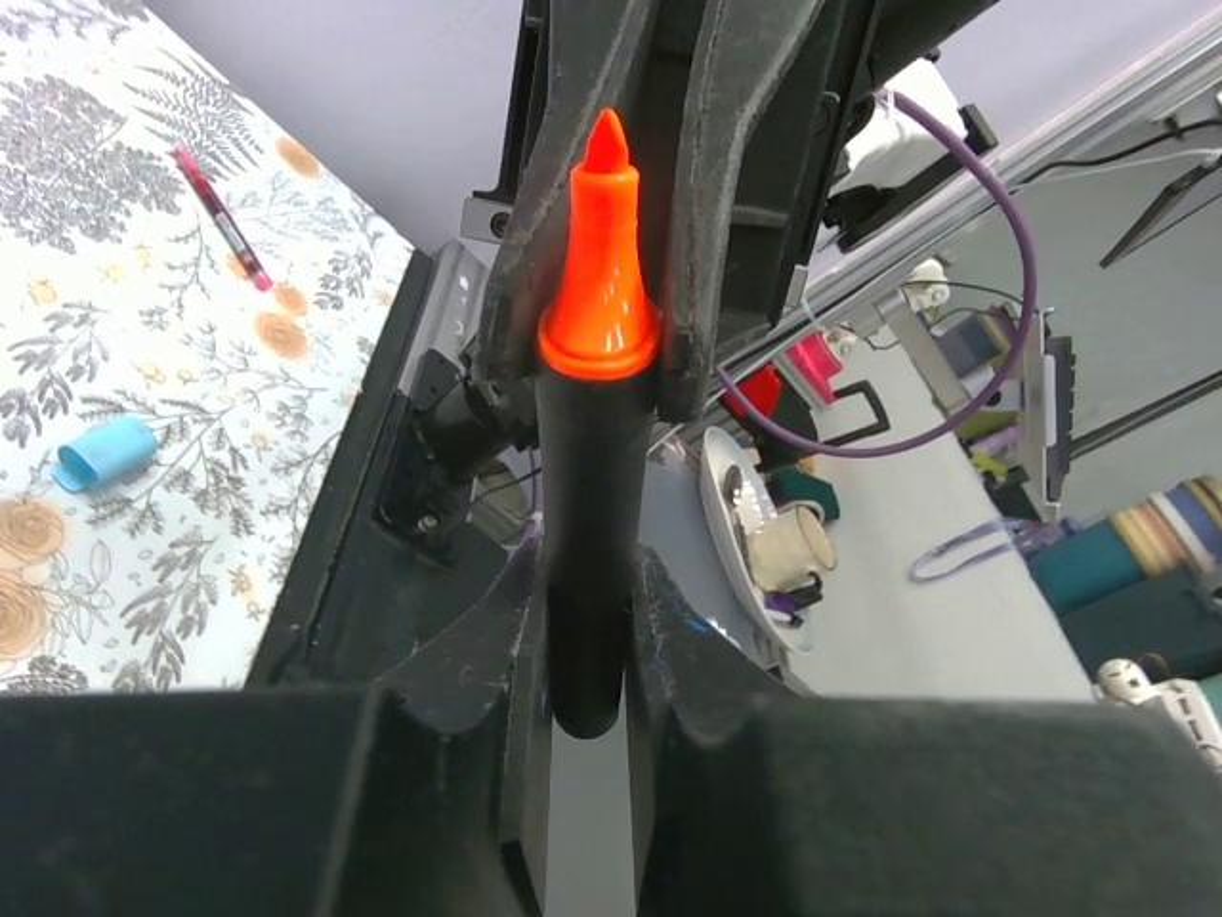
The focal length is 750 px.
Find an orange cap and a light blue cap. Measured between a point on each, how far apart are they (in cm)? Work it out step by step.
Orange cap: at (600, 333), depth: about 8.8 cm
Light blue cap: at (117, 447), depth: about 35.3 cm
Difference across the image: about 22.8 cm
Depth difference = 35.3 - 8.8 = 26.5 cm
Total distance = sqrt(difference across the image^2 + depth difference^2) = sqrt(22.8^2 + 26.5^2) = 35.0 cm
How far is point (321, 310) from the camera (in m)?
0.554
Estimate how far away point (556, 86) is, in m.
0.107
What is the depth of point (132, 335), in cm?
41.4
